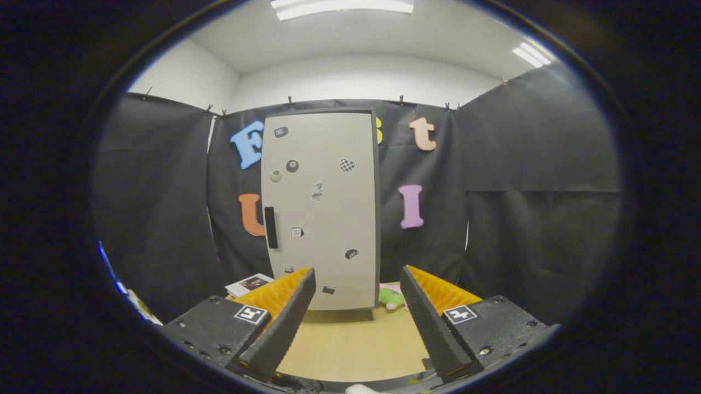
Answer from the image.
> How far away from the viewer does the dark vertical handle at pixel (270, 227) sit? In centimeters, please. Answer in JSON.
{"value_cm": 56.1}
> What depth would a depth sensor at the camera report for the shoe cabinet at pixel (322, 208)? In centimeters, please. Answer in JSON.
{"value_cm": 57.3}
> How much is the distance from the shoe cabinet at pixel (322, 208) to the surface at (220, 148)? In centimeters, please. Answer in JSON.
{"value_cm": 114.5}
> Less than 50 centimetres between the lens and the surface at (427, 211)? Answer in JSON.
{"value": false}
